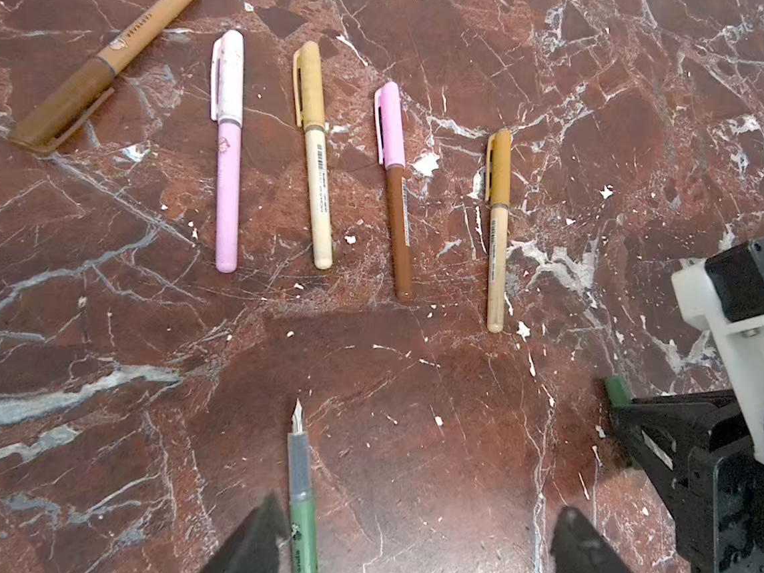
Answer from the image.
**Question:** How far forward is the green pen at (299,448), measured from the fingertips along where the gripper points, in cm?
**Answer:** ~10.5cm.

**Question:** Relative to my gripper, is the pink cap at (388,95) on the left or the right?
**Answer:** Left.

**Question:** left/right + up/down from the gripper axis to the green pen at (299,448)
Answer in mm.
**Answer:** 56mm to the left; 85mm down.

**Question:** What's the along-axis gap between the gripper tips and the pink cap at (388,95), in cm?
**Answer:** ~25.8cm.

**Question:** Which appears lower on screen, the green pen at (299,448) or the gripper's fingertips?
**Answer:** The gripper's fingertips.

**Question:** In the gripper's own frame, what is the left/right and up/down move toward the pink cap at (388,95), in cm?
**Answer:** 1.4cm to the left; 5.5cm up.

